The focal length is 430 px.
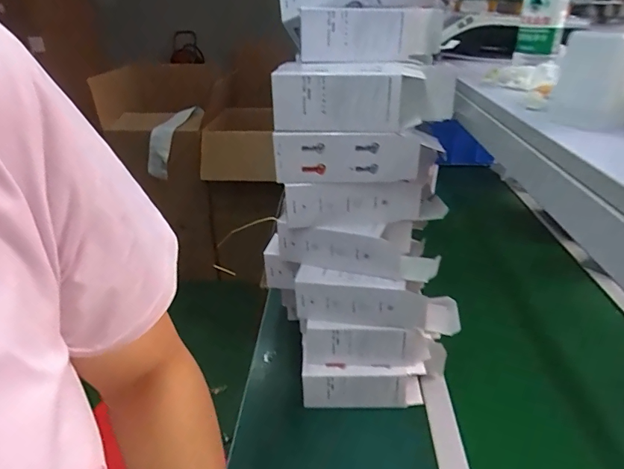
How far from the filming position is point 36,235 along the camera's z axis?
7.63 inches

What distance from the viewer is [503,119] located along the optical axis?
1.594ft

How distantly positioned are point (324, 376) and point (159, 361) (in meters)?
0.40

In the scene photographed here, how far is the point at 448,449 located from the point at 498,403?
0.24m

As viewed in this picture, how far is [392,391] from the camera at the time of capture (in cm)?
67.4

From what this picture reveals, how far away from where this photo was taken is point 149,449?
32.9 centimetres

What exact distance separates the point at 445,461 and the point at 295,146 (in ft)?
1.63

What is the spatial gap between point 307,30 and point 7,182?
1.807 ft

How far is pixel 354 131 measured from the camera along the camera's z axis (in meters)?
0.56

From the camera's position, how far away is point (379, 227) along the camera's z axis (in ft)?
2.01

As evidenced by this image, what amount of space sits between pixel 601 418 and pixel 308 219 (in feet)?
1.90

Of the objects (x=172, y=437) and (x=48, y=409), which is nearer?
(x=48, y=409)

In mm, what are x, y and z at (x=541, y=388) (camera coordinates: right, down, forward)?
(409, 275, 774)

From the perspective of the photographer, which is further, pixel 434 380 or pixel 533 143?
pixel 434 380

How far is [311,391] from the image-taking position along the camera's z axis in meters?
0.70

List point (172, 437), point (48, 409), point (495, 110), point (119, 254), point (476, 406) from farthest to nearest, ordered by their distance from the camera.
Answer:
1. point (476, 406)
2. point (495, 110)
3. point (172, 437)
4. point (119, 254)
5. point (48, 409)

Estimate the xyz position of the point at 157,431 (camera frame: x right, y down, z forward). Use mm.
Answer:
(-117, 149, 330)

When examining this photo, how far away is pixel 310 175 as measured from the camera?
60.0 cm

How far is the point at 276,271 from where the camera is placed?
745 mm

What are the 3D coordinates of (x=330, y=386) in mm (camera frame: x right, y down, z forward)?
(29, 241, 687)

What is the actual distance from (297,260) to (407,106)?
0.29 meters

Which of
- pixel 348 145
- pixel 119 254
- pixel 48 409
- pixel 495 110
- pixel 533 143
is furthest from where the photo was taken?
pixel 348 145

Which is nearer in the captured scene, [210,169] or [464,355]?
[464,355]
